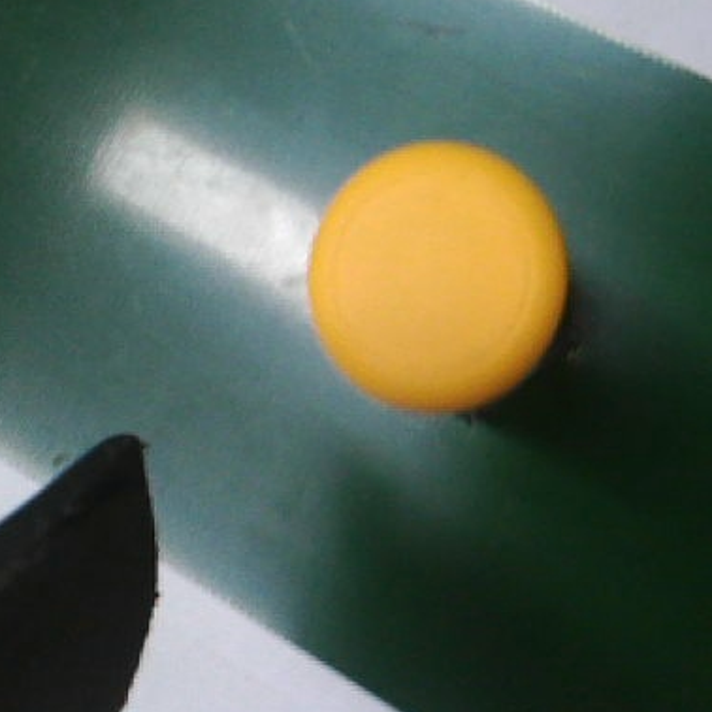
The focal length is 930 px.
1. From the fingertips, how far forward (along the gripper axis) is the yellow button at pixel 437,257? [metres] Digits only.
0.024
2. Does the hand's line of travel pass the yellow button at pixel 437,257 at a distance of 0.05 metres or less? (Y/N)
Y
